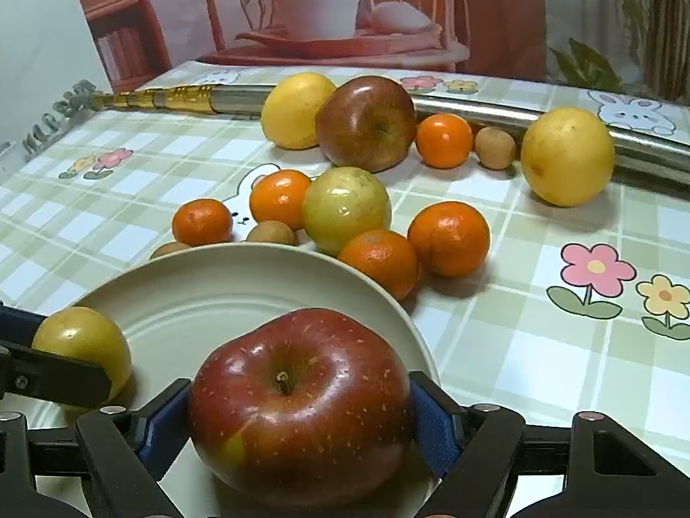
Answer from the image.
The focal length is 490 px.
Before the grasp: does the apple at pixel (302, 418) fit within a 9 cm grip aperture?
yep

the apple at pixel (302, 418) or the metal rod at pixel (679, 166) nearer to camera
The apple.

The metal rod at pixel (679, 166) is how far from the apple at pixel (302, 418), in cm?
Close to 27.6 cm.

